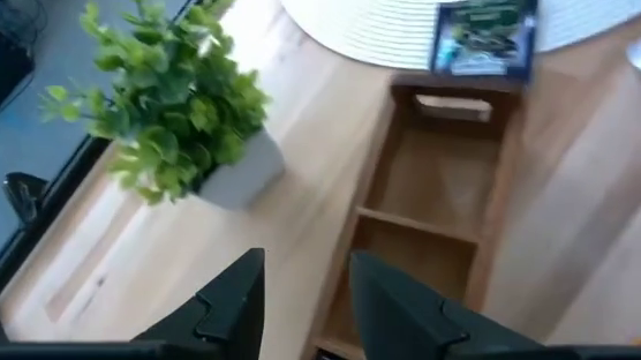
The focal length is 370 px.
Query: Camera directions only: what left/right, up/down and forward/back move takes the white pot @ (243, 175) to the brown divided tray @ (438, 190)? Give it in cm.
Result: 13.0 cm to the right, 1.1 cm down, 1.9 cm back
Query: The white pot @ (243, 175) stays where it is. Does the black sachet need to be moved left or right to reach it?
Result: left
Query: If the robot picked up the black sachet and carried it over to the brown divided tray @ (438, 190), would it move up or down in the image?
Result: down
